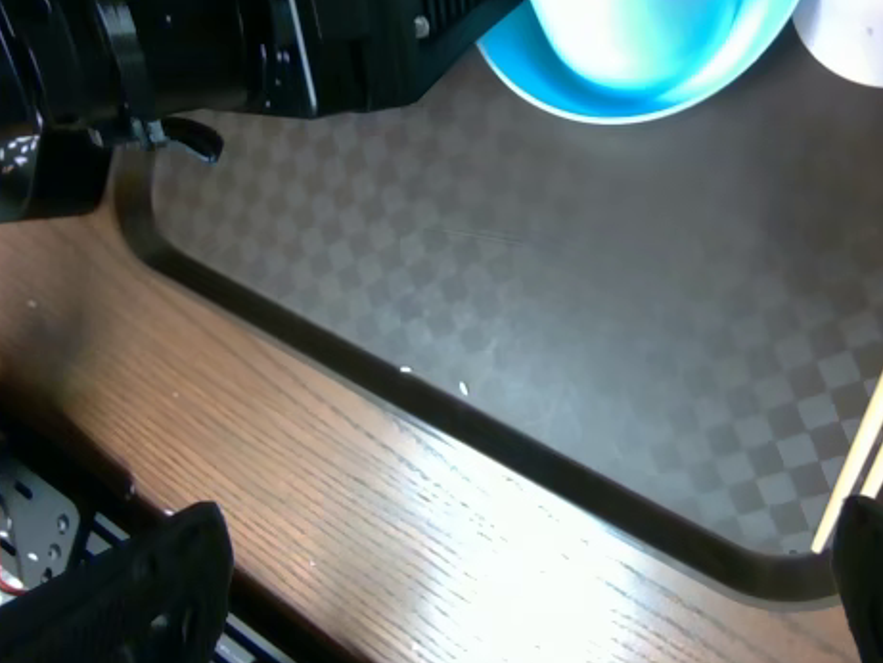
Would the tool's pointing direction hit within 1 in of the small light-blue bowl @ (516, 48)?

no

What is the depth gap between the gripper fingertips and the small light-blue bowl @ (516, 48), along the approach direction only? I need it in inches. No need to be exact. Digits only.

7

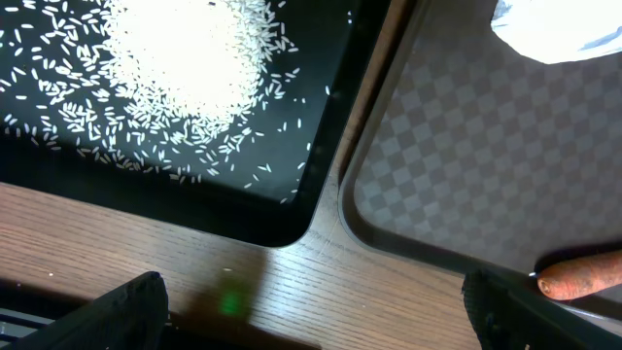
What is the depth gap between the gripper fingertips and the black tray @ (224, 209), along the approach direction only? I need it in inches. No need to be exact. Digits only.

5

